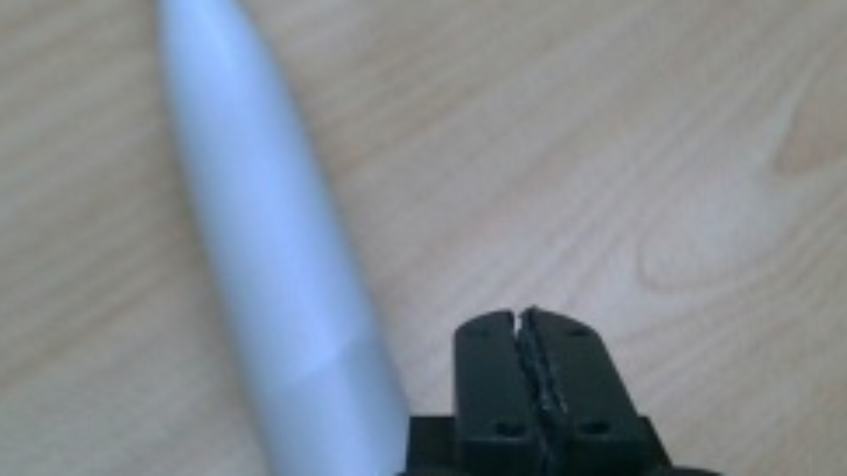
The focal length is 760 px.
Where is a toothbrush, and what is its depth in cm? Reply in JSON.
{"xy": [271, 243], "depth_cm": 12.8}
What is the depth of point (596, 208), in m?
0.16
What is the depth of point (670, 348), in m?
0.15
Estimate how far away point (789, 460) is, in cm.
14.0
